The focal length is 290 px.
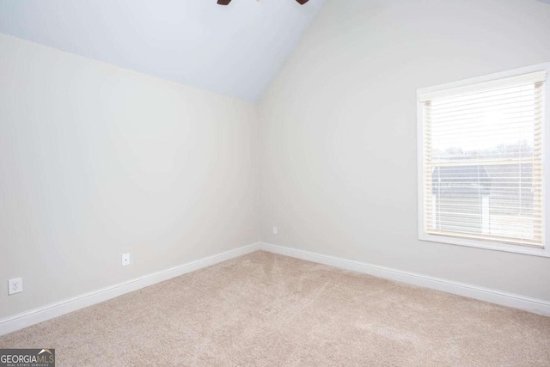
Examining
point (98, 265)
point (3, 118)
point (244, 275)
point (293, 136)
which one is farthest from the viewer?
point (293, 136)

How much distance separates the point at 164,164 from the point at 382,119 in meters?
2.47

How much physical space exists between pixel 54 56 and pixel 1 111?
623 mm

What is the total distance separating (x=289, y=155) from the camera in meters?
4.03

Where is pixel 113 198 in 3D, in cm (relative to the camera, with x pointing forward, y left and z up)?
(280, 158, -15)

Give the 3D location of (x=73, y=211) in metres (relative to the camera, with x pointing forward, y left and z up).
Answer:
(2.54, 1.78, -0.25)

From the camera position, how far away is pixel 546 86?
2.26 meters

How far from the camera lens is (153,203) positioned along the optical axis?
3.14 meters

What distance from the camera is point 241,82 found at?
3.88m

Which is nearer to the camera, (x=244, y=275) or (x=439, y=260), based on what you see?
(x=439, y=260)

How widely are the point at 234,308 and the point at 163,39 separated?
8.74 feet

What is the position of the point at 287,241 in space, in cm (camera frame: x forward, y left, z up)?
(413, -18, -83)

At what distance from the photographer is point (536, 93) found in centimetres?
233

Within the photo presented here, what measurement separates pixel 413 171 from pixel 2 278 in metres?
3.67

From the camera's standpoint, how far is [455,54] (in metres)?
2.66

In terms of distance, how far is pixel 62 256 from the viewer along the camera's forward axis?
2.48 m

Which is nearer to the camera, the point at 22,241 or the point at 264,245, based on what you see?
the point at 22,241

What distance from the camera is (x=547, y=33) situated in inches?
88.4

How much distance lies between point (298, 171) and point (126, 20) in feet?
8.22

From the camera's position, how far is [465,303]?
2.54m

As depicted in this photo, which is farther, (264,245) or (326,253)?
(264,245)

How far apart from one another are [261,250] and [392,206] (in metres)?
2.10

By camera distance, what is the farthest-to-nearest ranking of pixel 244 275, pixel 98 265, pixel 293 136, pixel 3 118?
pixel 293 136 > pixel 244 275 > pixel 98 265 > pixel 3 118
